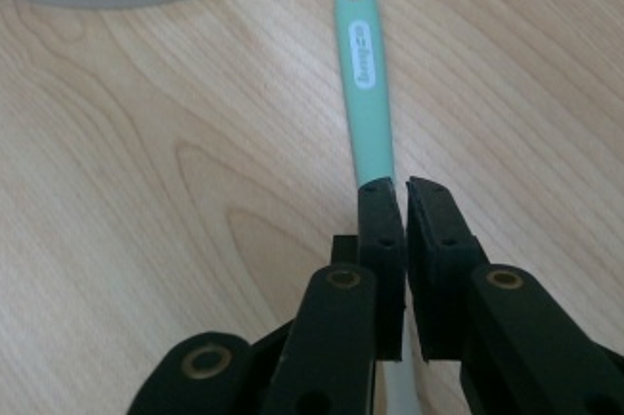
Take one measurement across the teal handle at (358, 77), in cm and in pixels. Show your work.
Physical size ≈ 1.4 cm
Edges: (343, 79), (385, 75)
Size in the image = √((385 − 343)² + (79 − 75)²) = 42 px
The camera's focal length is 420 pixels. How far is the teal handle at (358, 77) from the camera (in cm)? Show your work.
Depth = focal length × physical size ÷ size in the image = 420 × 1.4 ÷ 42 = 14.0 cm
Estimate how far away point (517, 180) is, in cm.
14.0
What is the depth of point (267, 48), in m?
0.145
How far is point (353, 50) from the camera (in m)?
0.139
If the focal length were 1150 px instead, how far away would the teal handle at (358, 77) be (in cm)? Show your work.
Depth = focal length × physical size ÷ size in the image = 1150 × 1.4 ÷ 42 = 38.3 cm
